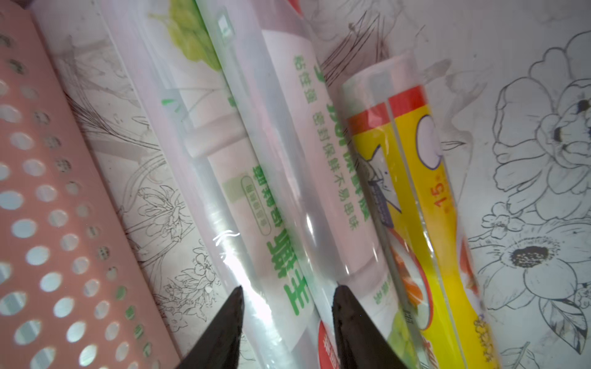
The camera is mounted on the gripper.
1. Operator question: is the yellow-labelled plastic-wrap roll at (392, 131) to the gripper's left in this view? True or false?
false
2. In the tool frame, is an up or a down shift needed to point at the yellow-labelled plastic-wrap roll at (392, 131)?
up
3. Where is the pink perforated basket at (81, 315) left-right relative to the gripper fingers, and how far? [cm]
12.0 centimetres to the left
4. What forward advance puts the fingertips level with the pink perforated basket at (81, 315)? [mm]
10 millimetres
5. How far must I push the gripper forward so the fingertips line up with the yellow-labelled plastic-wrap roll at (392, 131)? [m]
0.037 metres
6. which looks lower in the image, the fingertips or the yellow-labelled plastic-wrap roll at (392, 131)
the fingertips
